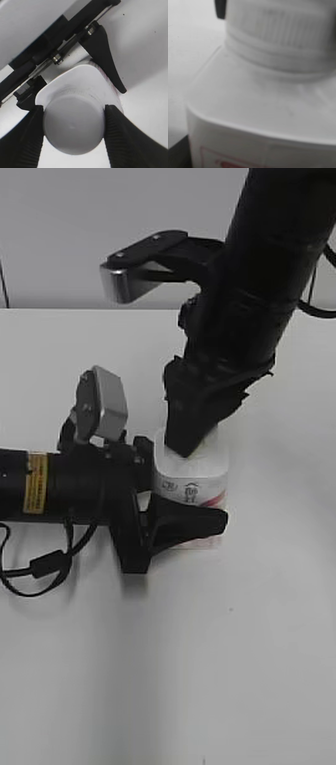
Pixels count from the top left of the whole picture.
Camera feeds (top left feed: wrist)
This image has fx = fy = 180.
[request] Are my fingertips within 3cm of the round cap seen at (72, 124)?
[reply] Yes
